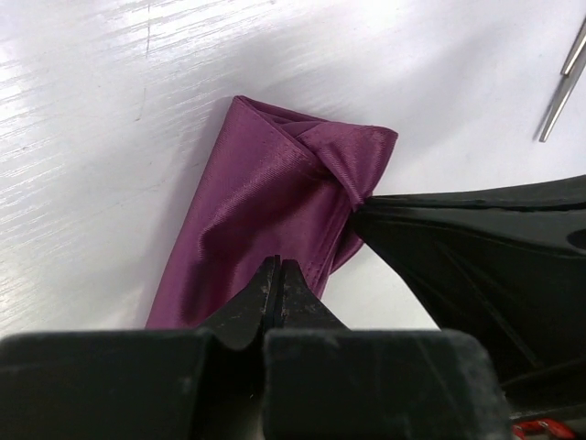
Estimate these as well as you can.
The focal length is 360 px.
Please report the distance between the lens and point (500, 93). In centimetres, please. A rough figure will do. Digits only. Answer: 23
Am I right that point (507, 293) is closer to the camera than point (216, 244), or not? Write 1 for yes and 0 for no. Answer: 1
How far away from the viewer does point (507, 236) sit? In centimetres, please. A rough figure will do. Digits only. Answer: 10
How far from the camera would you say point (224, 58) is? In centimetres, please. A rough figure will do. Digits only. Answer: 13
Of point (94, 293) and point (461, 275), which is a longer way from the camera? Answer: point (94, 293)
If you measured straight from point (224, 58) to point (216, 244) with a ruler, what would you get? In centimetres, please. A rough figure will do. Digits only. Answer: 7
